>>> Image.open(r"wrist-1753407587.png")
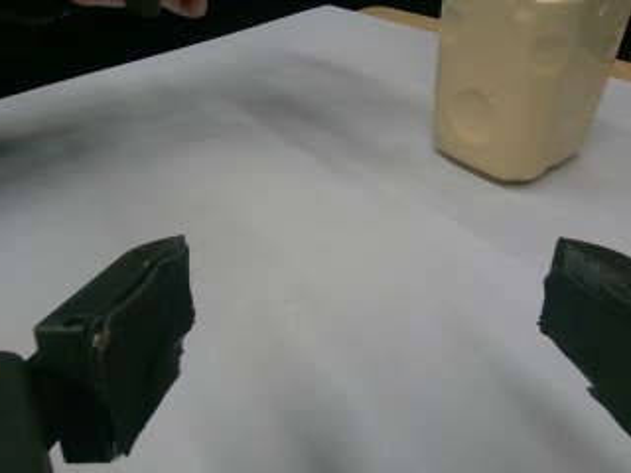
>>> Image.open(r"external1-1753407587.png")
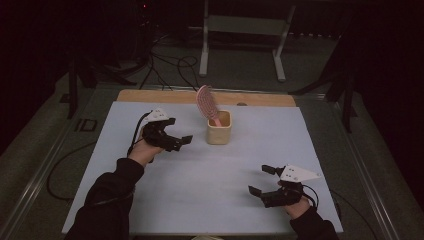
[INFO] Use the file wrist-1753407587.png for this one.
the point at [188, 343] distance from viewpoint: 8in
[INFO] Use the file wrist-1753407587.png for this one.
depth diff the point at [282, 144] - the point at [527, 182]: 3in
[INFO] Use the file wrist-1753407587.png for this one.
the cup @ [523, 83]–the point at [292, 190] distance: 6in
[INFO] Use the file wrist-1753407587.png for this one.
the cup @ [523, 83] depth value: 9in
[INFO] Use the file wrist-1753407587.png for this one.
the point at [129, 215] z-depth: 11in
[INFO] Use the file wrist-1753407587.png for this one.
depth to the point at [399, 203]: 11in
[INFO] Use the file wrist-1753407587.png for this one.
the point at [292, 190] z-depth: 12in
